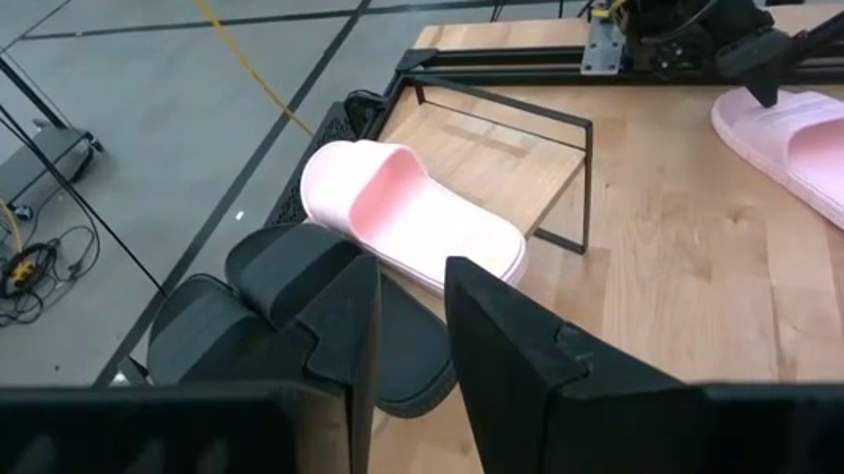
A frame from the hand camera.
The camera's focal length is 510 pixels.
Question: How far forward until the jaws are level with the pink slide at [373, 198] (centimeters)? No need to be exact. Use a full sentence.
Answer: Ignoring sideways offset, the pink slide at [373, 198] is ahead of the fingertips along the gripper's pointing direction by 33 cm.

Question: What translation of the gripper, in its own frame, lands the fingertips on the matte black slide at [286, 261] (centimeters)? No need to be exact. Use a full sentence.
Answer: The gripper should go 8 cm left, 14 cm down and 28 cm forward.

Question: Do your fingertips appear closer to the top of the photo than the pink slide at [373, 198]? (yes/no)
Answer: No.

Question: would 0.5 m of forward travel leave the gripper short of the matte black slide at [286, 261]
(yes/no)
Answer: No

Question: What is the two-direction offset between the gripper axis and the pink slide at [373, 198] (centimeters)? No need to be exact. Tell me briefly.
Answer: Move the gripper 1 cm left and 10 cm down.

